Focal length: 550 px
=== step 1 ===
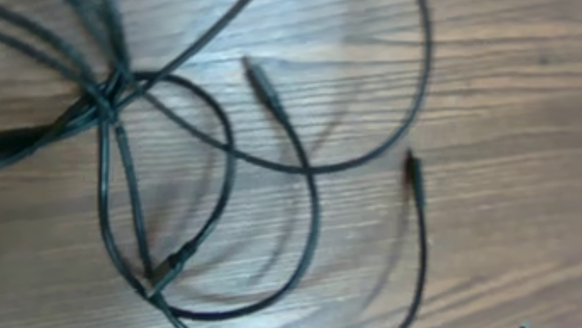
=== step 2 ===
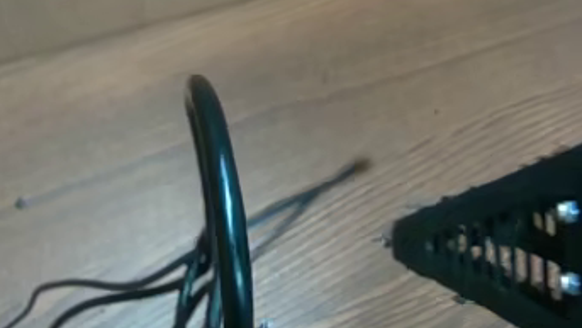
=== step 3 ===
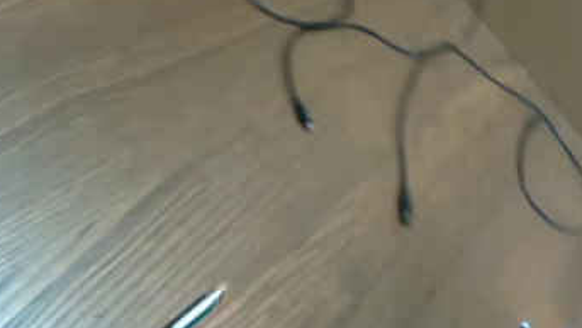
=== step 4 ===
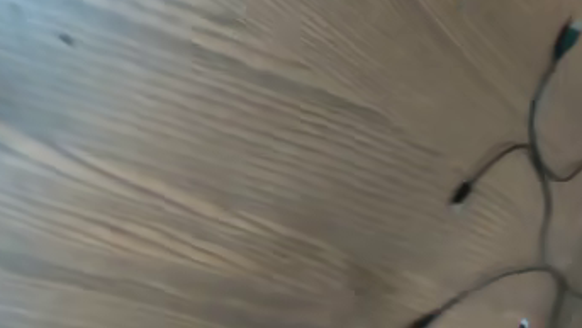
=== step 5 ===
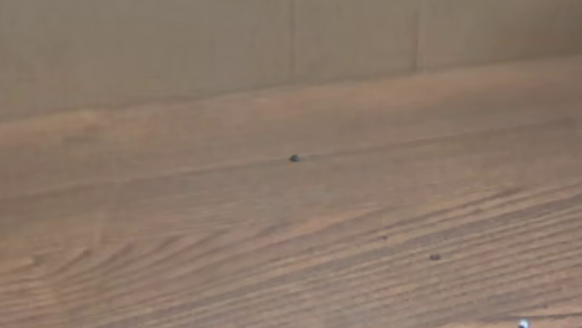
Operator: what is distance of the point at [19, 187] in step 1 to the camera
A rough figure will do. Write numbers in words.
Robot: Thirty centimetres.
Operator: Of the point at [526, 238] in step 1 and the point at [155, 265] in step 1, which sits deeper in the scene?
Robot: The point at [526, 238] in step 1.
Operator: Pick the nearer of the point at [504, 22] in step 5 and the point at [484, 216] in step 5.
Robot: The point at [484, 216] in step 5.
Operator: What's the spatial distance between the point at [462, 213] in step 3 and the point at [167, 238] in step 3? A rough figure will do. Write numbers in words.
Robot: Thirty-six centimetres.
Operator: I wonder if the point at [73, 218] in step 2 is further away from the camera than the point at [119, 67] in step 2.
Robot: No.
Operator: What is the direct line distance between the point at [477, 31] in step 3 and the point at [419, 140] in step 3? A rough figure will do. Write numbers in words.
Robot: Twenty-eight centimetres.
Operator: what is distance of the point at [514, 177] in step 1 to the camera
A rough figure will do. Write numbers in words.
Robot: Thirty-seven centimetres.
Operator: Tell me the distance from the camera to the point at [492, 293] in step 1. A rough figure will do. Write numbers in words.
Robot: Thirty-eight centimetres.
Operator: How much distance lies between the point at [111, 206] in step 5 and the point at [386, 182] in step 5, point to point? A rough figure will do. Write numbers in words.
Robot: Twenty-two centimetres.
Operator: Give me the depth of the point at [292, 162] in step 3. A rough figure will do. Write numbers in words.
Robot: Fifty-five centimetres.
